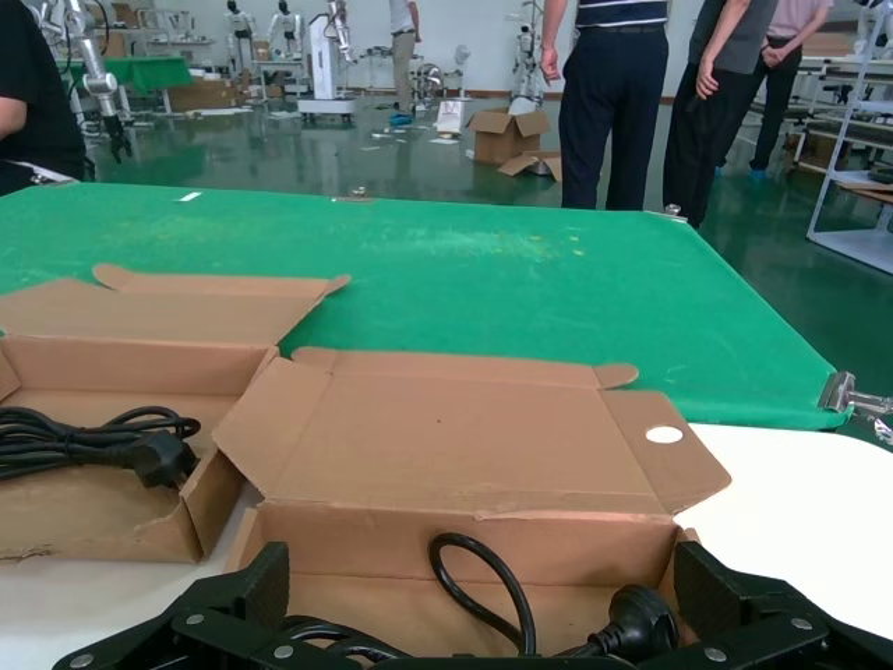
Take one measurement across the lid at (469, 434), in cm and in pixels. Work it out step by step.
Physical size: about 31.6 cm
Edges: (223, 422), (703, 447)
Apparent size = sqrt((703 - 223)^2 + (447 - 422)^2) = 481 px
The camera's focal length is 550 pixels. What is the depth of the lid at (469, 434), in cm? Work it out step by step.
Distance from the camera = focal length * physical size / apparent size = 550 * 31.6 / 481 = 36.1 cm
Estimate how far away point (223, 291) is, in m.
0.627
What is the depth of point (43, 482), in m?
0.380
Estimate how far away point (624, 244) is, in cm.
79.1
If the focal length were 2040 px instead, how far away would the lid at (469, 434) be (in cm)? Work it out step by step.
Distance from the camera = focal length * physical size / apparent size = 2040 * 31.6 / 481 = 134.0 cm
